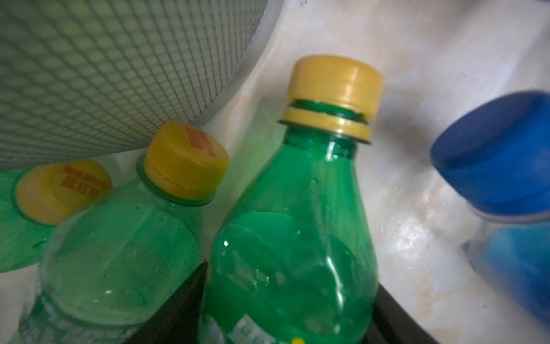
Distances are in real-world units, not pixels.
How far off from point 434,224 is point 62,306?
0.489ft

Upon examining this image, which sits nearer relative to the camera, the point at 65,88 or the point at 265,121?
the point at 65,88

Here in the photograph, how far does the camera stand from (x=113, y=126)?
0.072 m

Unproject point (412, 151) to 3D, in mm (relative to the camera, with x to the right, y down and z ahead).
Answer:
(63, -5, 90)

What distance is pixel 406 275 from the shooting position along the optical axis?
0.099 m

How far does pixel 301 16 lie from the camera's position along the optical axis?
0.306 feet

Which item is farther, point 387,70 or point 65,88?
point 387,70

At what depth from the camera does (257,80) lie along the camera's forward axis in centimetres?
10.2

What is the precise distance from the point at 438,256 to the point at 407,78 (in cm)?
8.1

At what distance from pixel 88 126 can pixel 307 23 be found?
0.321ft

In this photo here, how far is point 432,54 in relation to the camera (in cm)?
8.3

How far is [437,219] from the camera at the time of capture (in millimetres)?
92

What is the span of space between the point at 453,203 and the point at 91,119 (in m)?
0.149

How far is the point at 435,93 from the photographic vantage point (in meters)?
0.085

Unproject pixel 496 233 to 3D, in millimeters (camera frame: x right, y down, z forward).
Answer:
(95, 29, 84)

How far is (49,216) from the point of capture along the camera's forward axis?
0.084 metres

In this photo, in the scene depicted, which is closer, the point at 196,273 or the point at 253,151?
the point at 196,273

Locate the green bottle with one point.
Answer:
(294, 226)
